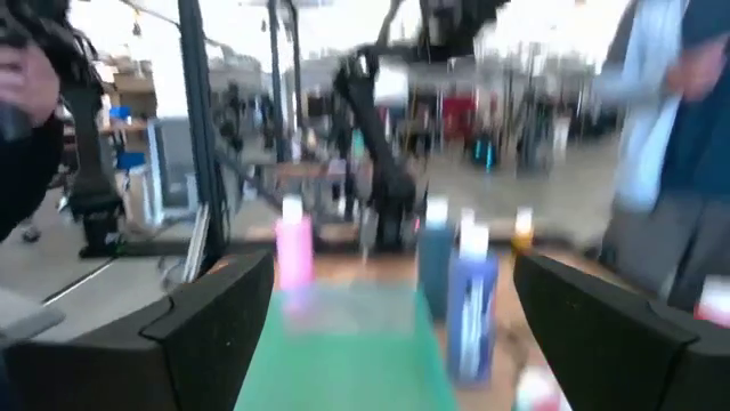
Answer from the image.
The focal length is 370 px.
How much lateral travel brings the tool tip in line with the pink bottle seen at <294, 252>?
10.6 centimeters to the left
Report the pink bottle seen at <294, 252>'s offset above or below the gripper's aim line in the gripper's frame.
19.1 centimeters down
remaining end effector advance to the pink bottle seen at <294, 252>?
36.1 centimeters
